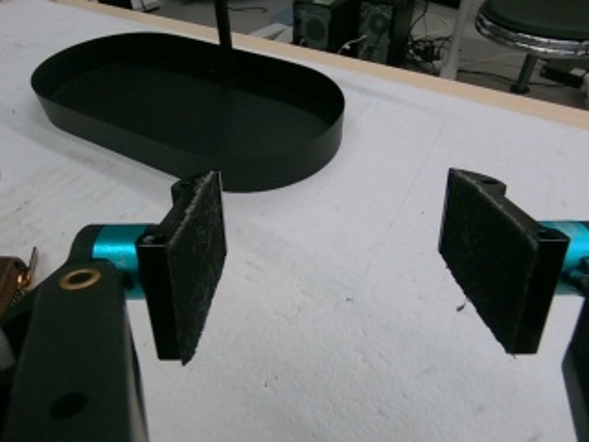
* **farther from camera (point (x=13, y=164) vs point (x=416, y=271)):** point (x=13, y=164)
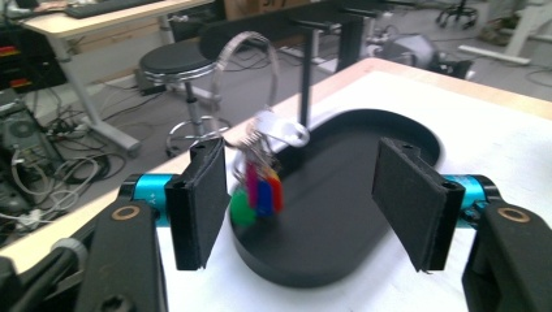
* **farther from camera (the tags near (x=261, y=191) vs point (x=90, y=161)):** point (x=90, y=161)
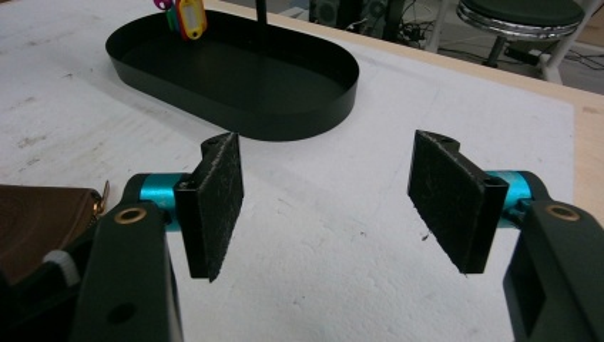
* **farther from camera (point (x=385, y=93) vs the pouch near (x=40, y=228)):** point (x=385, y=93)
